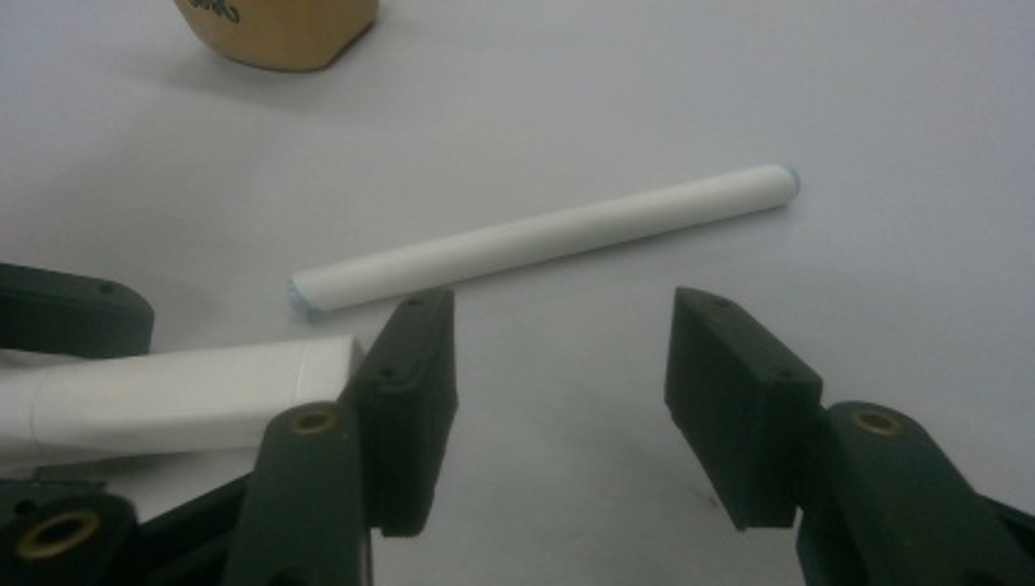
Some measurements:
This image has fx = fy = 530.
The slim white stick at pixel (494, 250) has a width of 1.2cm.
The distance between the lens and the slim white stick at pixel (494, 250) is 14.7cm.
